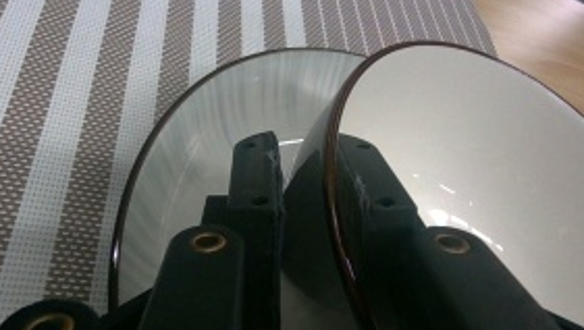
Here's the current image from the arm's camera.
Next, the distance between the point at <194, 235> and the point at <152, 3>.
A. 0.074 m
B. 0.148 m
B
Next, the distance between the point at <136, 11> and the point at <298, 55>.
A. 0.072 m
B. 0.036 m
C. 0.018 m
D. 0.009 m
A
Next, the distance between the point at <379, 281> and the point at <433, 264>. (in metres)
0.013 m.
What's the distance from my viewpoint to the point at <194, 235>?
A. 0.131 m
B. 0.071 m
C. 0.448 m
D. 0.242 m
B
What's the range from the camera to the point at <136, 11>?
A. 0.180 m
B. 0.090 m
A
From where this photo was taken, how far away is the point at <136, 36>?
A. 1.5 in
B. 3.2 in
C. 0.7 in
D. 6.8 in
D
